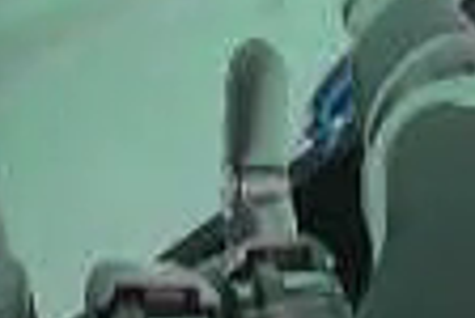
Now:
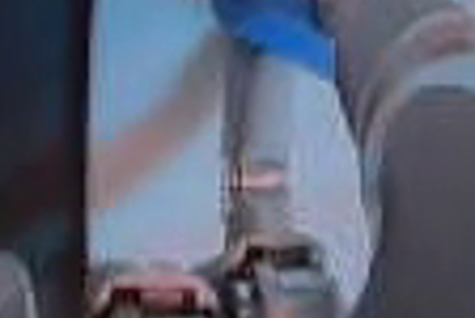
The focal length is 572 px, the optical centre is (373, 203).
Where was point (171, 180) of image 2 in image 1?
out of view
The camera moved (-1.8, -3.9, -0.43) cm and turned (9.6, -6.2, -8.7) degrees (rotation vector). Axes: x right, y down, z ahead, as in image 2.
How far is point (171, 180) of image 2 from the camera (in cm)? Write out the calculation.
Match in image 1: out of view, so can't triangulate
Estimated depth: about 14.7 cm
